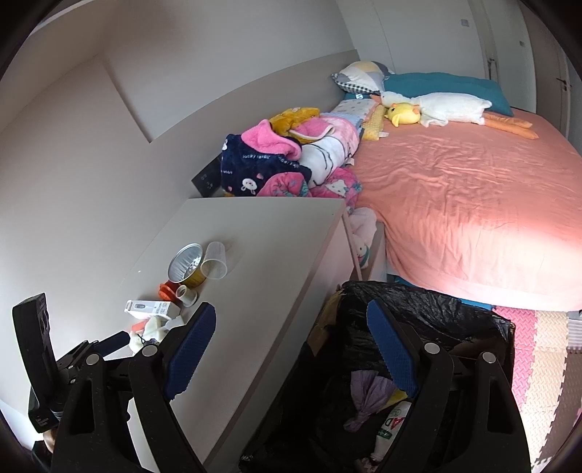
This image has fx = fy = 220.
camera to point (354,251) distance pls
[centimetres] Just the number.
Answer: 45.7
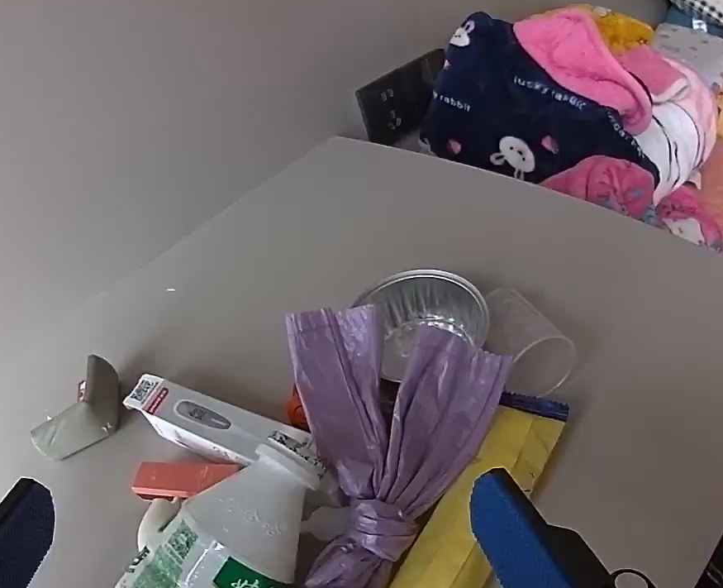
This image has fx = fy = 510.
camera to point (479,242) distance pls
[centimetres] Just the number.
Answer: 37.2
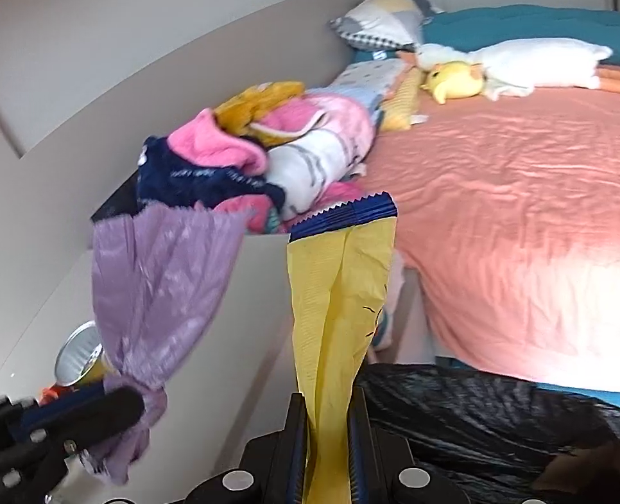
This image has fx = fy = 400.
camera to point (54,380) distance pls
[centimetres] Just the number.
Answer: 40.0
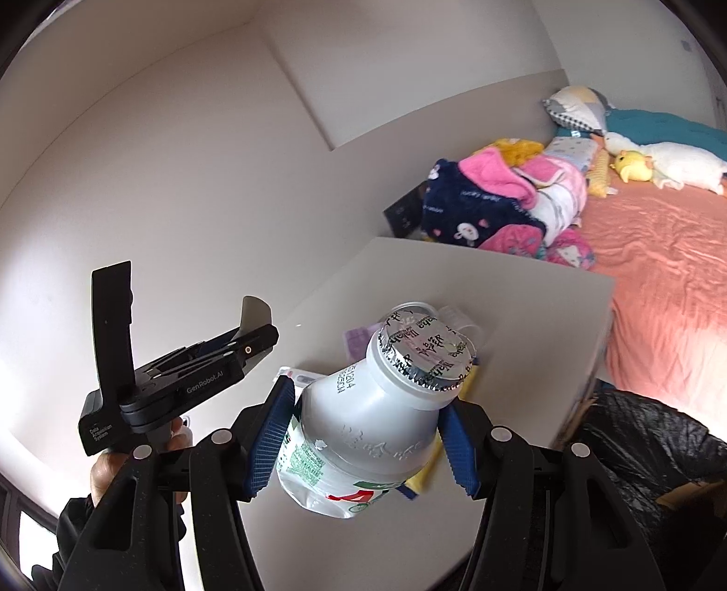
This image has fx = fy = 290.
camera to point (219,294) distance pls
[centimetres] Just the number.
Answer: 46.7
